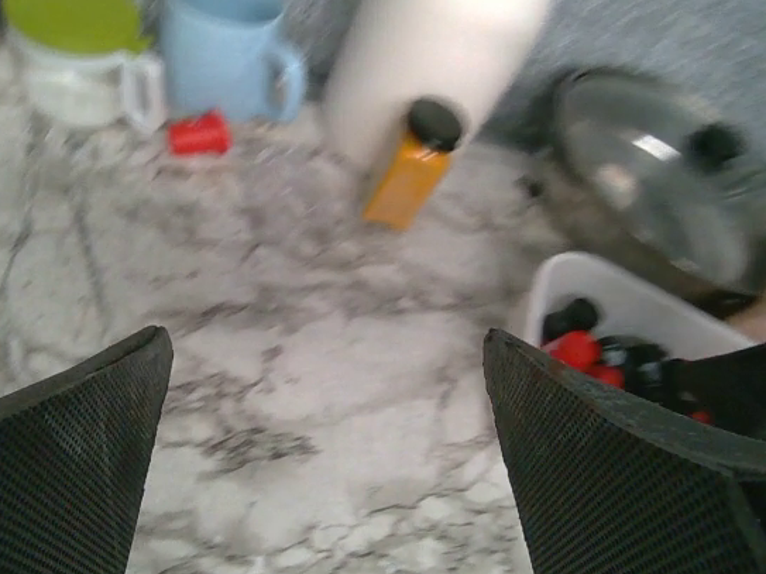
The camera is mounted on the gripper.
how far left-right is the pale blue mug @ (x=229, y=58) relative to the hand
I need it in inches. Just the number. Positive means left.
+2.7

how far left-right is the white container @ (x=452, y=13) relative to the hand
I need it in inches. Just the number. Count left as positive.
-3.4

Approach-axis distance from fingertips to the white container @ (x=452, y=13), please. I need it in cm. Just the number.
27.9

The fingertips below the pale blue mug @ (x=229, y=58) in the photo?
yes

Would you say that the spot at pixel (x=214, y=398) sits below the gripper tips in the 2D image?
yes

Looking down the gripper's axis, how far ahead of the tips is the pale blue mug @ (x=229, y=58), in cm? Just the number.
29.8

